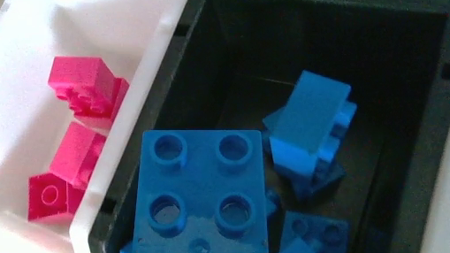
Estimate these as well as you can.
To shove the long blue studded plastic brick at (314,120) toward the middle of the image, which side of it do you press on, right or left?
Right
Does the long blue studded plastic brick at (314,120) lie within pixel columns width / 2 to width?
Yes
